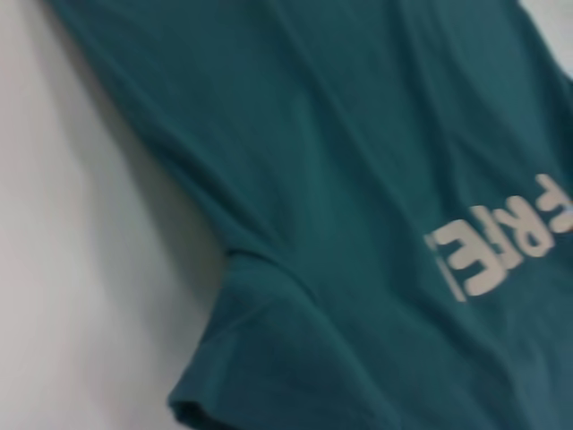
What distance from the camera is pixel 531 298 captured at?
396 mm

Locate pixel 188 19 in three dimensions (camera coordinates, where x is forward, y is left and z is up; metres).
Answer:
(0.395, 0.066, 0.143)

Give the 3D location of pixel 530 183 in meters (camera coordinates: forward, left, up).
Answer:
(0.452, -0.205, 0.029)

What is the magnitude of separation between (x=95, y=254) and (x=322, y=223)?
14.1 centimetres

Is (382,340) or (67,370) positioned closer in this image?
(67,370)

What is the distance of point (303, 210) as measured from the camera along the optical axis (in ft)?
1.145

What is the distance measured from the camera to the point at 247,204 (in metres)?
0.332

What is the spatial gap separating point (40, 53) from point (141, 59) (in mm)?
60

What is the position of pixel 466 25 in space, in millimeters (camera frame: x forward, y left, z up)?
(544, -183, 191)

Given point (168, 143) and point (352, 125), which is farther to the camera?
point (352, 125)

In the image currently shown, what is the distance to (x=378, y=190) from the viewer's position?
385 millimetres

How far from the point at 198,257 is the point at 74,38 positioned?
164mm

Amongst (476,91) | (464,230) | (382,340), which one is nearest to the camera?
(382,340)

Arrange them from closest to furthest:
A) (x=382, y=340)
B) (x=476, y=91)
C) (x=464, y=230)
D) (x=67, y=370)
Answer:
(x=67, y=370) → (x=382, y=340) → (x=464, y=230) → (x=476, y=91)

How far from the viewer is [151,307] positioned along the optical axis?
0.934ft

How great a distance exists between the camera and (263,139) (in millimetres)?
367

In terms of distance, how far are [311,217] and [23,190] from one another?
16.6cm

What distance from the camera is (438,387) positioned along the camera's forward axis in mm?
323

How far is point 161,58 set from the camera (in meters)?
0.366

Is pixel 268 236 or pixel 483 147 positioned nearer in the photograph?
pixel 268 236

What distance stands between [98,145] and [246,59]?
135mm

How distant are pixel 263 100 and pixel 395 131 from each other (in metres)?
0.108

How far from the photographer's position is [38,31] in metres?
0.340
